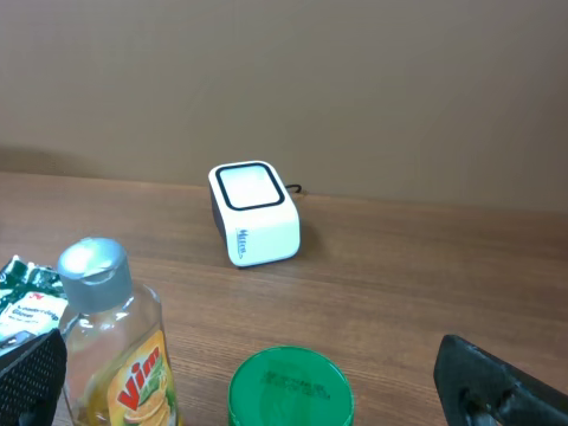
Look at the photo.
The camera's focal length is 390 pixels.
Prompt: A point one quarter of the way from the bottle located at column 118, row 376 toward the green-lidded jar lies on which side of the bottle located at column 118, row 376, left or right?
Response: right

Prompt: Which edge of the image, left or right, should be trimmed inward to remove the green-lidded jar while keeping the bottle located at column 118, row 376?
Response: right

